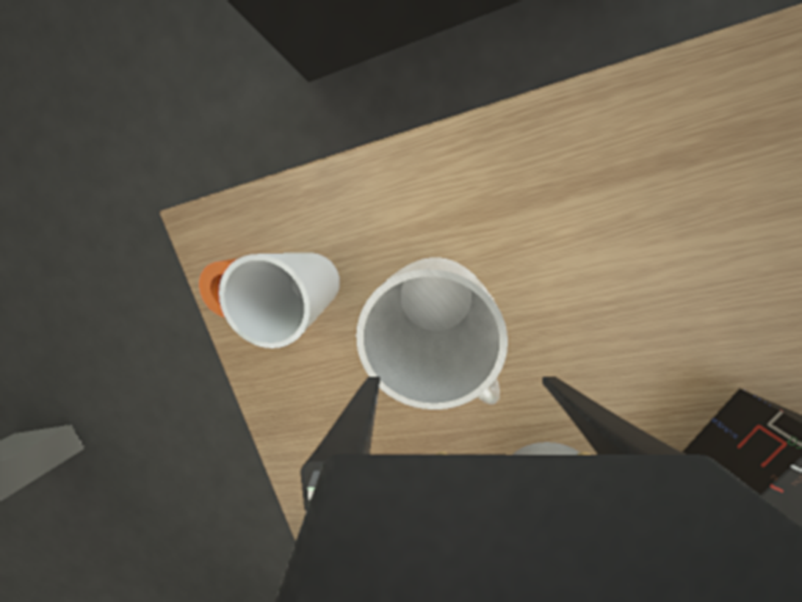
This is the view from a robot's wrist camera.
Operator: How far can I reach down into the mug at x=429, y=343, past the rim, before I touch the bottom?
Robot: 0.103 m
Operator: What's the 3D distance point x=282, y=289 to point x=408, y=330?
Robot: 0.122 m
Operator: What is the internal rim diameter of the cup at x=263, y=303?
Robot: 0.060 m
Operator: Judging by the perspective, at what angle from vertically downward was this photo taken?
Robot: 17 deg
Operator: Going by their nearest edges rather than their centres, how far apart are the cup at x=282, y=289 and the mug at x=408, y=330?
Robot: 0.043 m
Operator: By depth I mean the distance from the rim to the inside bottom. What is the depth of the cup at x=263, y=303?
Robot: 0.079 m
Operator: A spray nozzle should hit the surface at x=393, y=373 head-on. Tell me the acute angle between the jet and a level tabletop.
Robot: 1 deg
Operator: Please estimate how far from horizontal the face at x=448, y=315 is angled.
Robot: 0 deg
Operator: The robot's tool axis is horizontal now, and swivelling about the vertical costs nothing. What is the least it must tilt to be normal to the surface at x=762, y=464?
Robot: 0 deg
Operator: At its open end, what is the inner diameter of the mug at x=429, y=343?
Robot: 0.076 m
